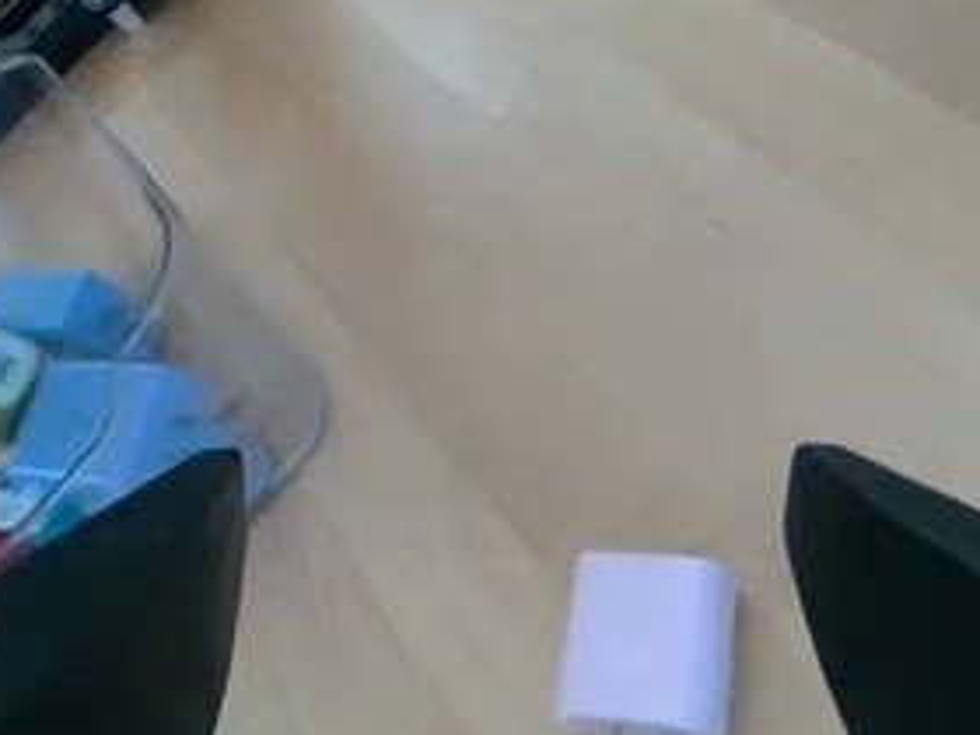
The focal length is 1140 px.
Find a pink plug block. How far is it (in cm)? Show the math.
Location: (656, 603)
Opposite edges: (565, 664), (729, 677)
Apparent span = √((729 - 565)² + (677 - 664)²) = 165 px
Actual span ≈ 4.2 cm
Distance = focal length × actual span / apparent span = 1140 × 4.2 / 165 = 29.0 cm
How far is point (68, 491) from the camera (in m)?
0.372
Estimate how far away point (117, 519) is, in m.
0.088
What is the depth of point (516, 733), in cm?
32.3
